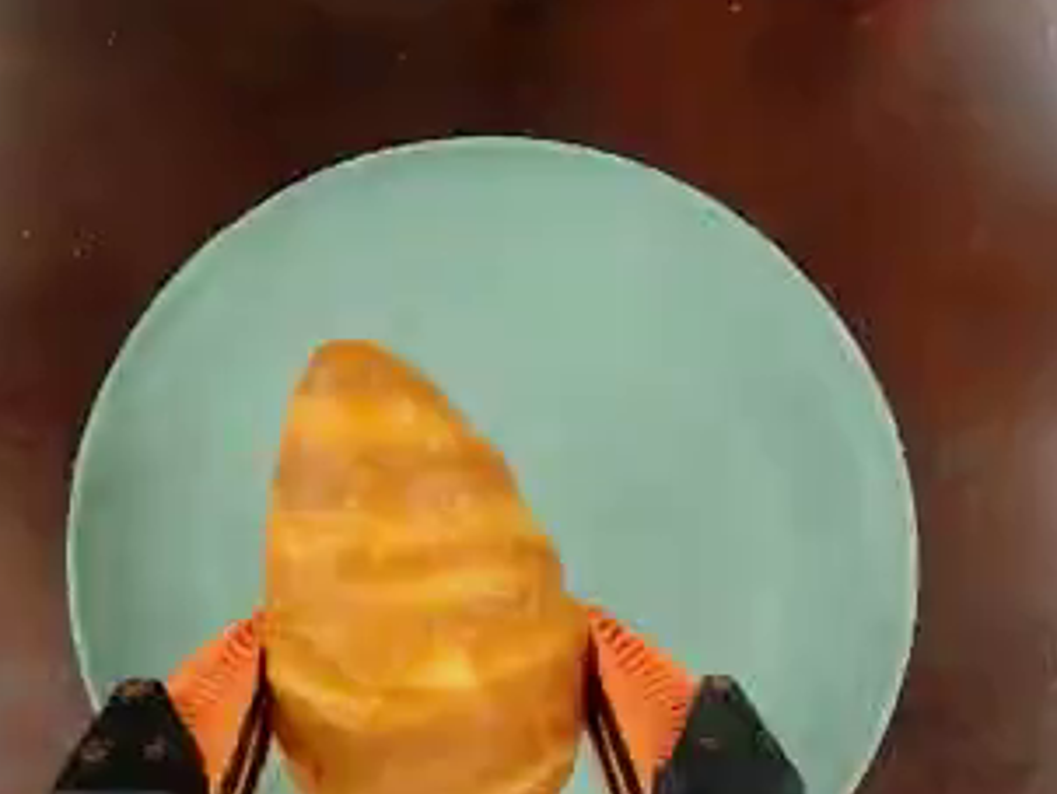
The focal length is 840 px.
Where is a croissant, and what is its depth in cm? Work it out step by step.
Position in the image: (428, 634)
Edges: (267, 654), (582, 654)
Apparent size = 582 - 267 = 315 px
True size ≈ 5.9 cm
Depth = focal length × true size / apparent size = 840 × 5.9 / 315 = 15.7 cm
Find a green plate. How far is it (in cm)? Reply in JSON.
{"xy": [691, 424], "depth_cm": 25.3}
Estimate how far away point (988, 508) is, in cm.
25.3
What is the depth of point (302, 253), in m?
0.259
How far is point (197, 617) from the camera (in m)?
0.260
